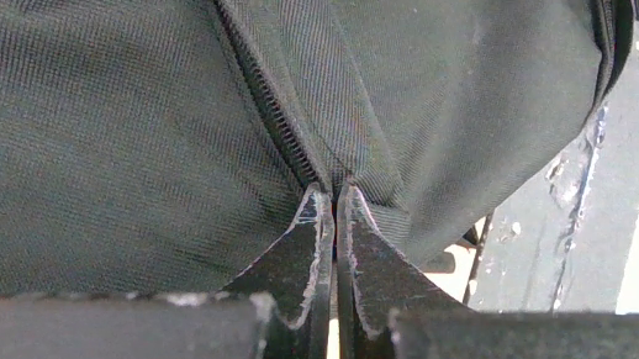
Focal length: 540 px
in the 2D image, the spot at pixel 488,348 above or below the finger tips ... Below.
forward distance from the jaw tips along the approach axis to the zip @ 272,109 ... 2.8 cm.
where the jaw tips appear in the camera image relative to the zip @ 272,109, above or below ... Below.
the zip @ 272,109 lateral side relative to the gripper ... Left.
